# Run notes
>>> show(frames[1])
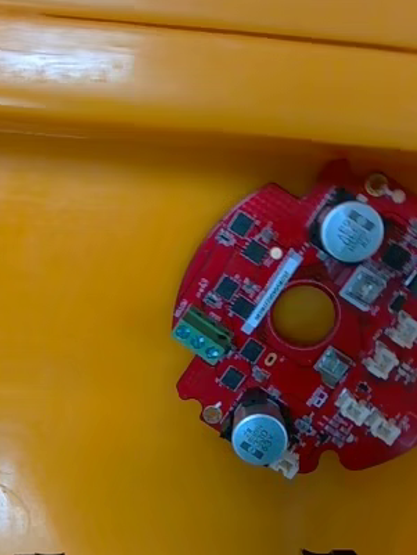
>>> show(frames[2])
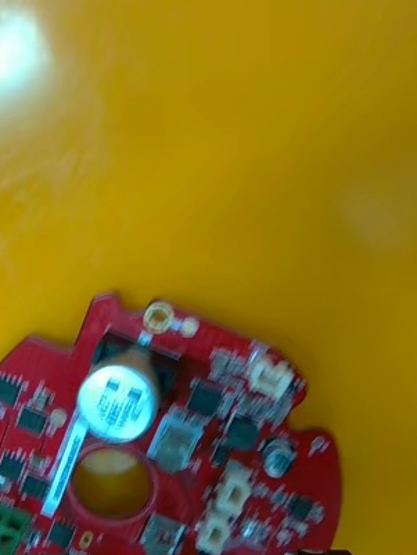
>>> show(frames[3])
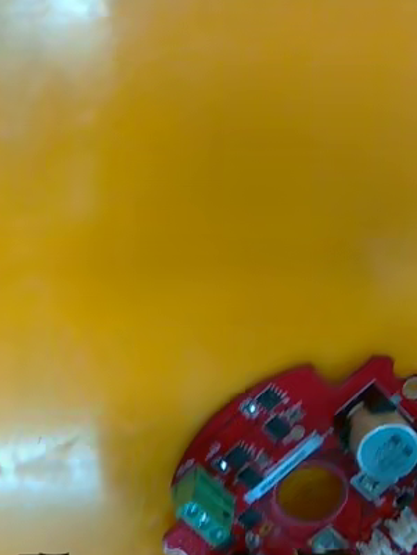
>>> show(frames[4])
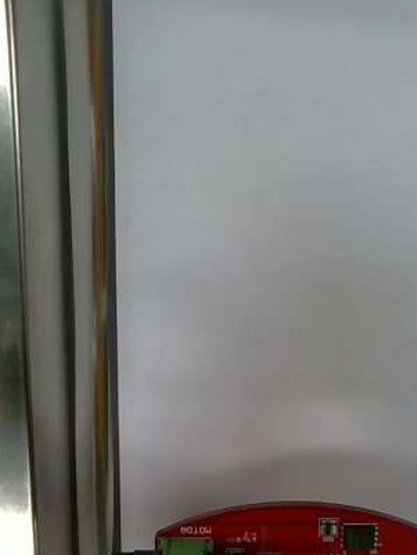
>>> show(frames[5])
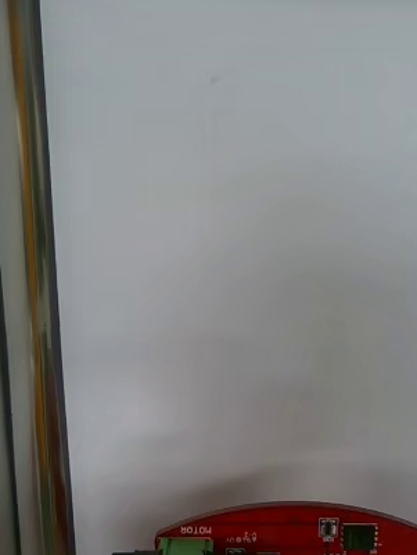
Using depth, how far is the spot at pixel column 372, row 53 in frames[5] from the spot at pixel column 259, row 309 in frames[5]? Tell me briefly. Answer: Close to 5.9 centimetres.
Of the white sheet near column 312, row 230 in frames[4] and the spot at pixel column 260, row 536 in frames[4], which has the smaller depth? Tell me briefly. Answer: Looks like the spot at pixel column 260, row 536 in frames[4].
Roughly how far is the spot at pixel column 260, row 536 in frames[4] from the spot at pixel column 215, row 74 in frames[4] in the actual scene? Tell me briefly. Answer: 10.1 centimetres or so.
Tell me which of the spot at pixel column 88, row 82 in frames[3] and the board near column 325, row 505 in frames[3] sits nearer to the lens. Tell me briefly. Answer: The closer one is the spot at pixel column 88, row 82 in frames[3].
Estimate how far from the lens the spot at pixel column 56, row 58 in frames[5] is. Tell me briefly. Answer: Estimated at 11.0 centimetres.
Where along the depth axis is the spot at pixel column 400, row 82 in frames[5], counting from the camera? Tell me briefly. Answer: Its depth is about 12.1 centimetres.
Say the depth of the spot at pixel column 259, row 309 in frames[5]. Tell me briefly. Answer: The camera is 12.4 centimetres from the spot at pixel column 259, row 309 in frames[5].
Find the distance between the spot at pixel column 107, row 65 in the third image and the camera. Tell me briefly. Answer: Approximately 11.5 centimetres.
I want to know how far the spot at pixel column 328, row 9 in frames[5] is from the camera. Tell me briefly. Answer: Depth: 11.6 centimetres.
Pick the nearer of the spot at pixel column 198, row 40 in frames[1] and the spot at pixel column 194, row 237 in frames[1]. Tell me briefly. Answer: That's the spot at pixel column 198, row 40 in frames[1].
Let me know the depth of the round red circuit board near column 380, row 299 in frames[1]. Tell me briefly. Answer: About 16.0 centimetres.
